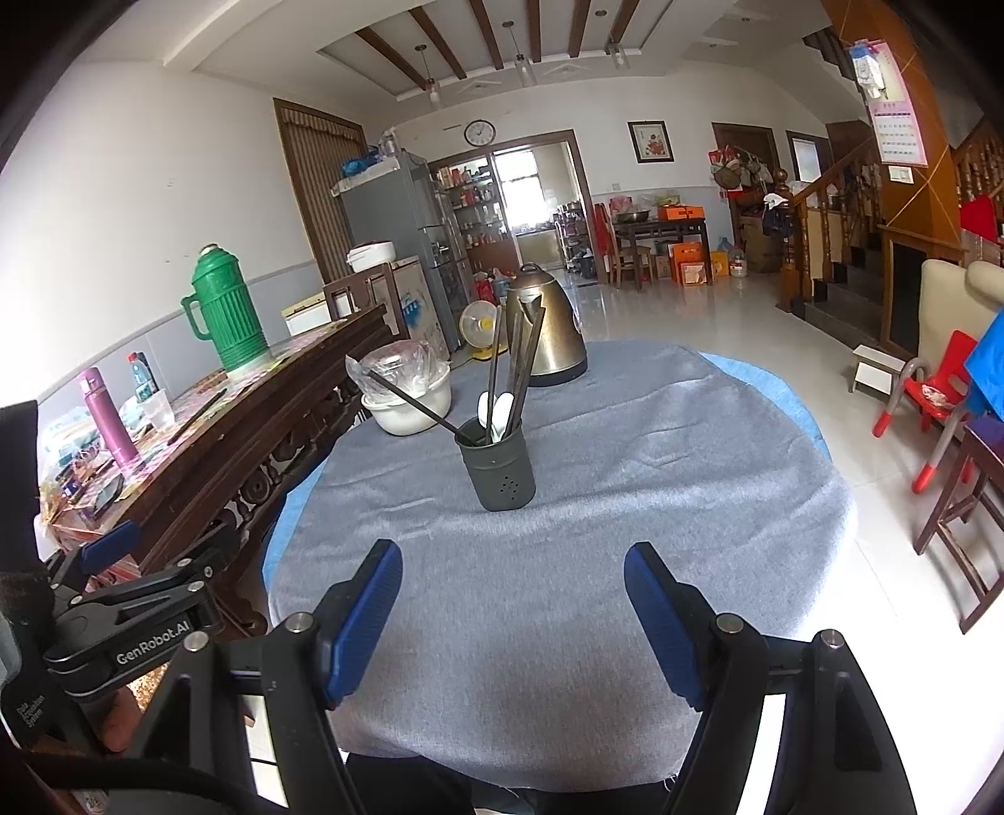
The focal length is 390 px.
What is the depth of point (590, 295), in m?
3.948
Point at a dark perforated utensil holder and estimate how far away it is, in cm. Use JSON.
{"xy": [500, 471], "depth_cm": 43.8}
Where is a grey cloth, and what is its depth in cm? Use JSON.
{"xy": [514, 669], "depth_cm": 29.1}
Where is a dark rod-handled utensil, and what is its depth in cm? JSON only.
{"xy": [518, 400], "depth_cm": 44.8}
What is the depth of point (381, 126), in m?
3.088
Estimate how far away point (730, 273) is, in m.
3.662
